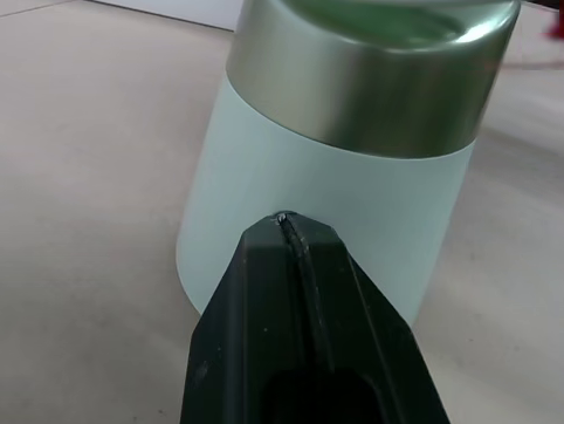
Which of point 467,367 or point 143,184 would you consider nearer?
point 467,367

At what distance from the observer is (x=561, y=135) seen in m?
0.28

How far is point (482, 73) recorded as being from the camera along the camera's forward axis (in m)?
0.10

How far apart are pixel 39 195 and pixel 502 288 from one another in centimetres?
16.2

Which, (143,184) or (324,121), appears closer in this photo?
(324,121)

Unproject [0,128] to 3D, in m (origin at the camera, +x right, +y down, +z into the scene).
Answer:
(-0.112, -0.033, 0.176)

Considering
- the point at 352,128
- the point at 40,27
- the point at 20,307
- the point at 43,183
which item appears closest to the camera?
the point at 352,128

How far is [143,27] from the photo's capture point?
0.29 meters

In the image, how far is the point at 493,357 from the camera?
0.450 ft

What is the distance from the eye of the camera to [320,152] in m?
0.10

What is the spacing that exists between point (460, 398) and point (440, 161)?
65mm

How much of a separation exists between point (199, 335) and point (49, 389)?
59 millimetres

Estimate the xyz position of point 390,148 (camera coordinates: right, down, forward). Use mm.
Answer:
(22, -13, 97)

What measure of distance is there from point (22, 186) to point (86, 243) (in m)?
0.04

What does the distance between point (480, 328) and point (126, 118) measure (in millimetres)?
161

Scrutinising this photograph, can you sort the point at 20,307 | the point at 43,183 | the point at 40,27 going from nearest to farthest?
the point at 20,307, the point at 43,183, the point at 40,27

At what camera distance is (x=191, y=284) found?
128 millimetres

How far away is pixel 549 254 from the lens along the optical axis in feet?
0.61

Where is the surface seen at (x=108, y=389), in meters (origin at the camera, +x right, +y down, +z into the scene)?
(-0.041, 0.041, 0.106)

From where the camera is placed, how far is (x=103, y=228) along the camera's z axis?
145 millimetres

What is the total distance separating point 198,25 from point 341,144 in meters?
0.25

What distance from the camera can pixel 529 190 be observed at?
22.4 cm

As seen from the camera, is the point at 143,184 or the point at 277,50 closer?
the point at 277,50
